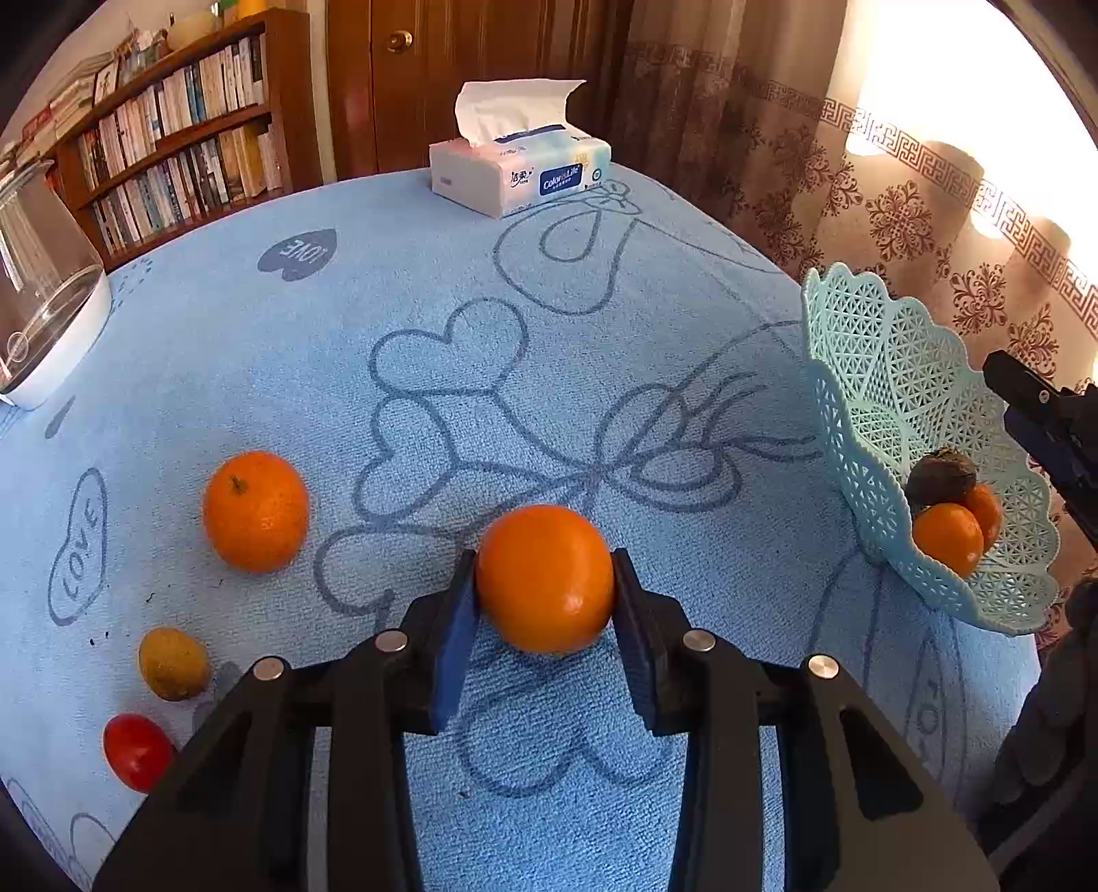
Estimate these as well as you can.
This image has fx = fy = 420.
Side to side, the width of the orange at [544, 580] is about 4 cm.
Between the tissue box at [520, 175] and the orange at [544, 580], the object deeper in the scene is the tissue box.
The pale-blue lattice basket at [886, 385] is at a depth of 20 cm.
